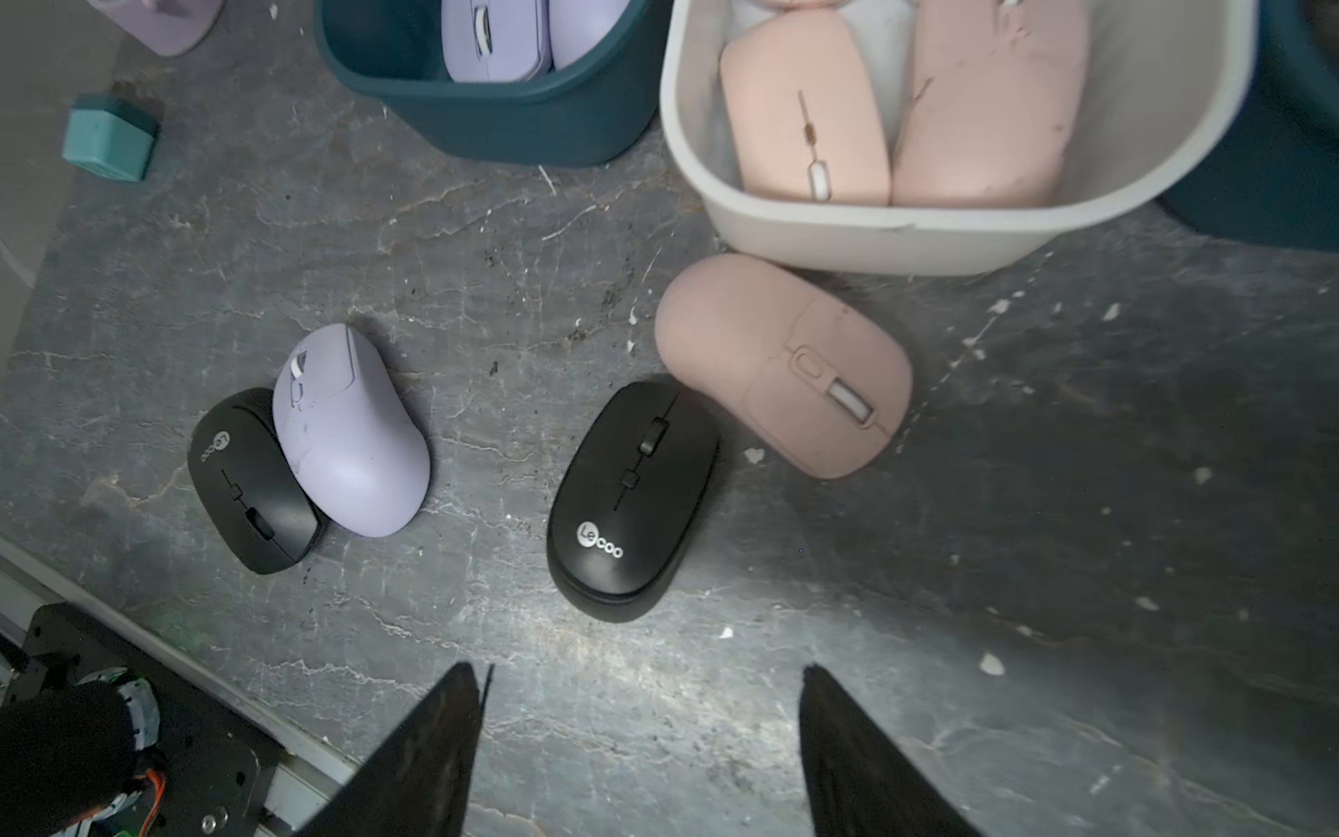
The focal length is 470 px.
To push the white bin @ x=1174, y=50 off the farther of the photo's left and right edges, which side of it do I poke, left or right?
right
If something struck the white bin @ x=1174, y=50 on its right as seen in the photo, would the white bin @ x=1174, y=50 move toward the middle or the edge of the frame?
the middle
